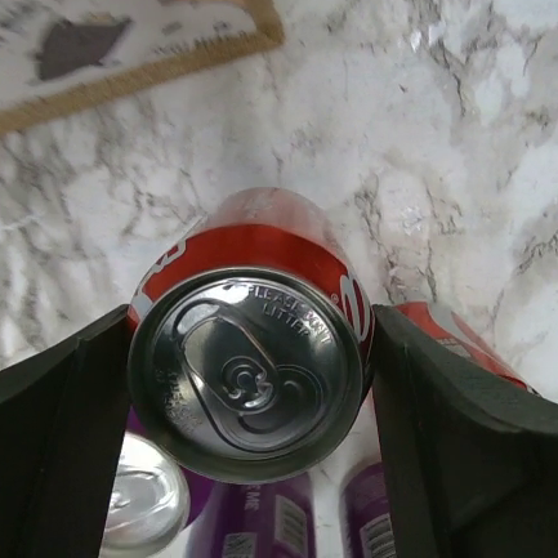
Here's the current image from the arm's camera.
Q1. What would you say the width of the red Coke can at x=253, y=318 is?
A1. 6.0 cm.

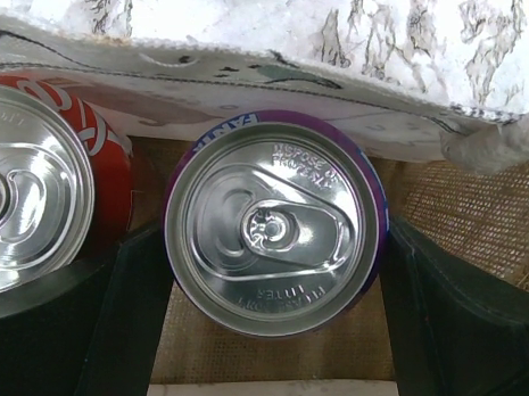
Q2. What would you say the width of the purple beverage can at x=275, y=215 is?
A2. 5.8 cm.

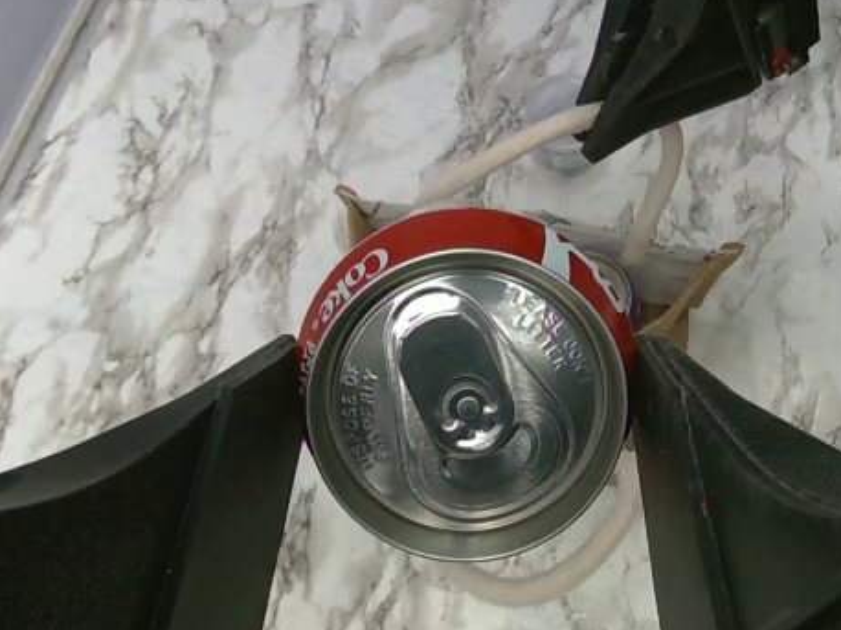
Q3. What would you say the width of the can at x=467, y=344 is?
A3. 5.5 cm.

